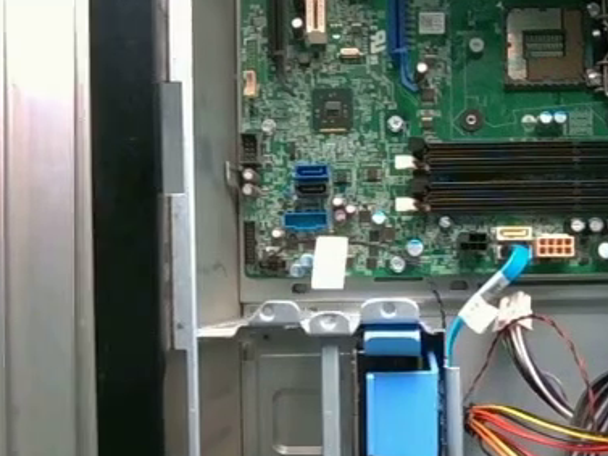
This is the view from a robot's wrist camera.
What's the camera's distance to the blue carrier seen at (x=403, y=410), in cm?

18.3 cm

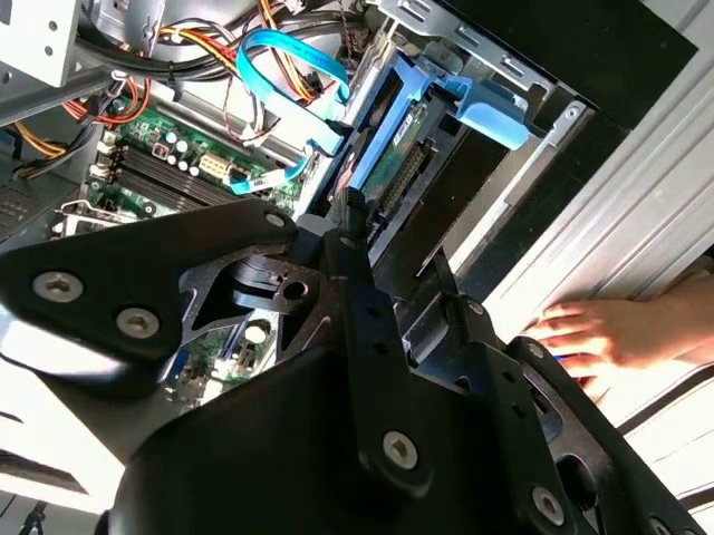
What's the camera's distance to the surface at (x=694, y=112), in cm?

34.8 cm

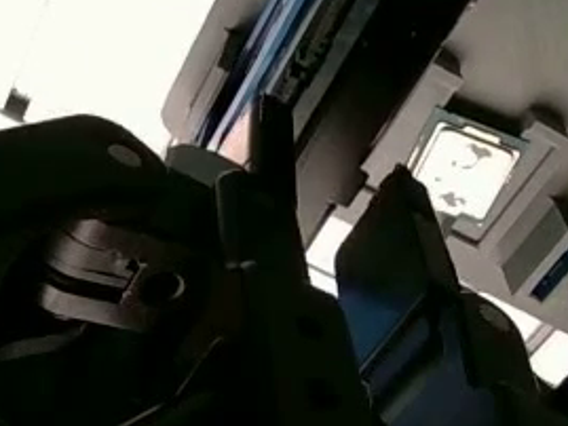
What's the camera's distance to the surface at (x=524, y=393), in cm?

10.4 cm

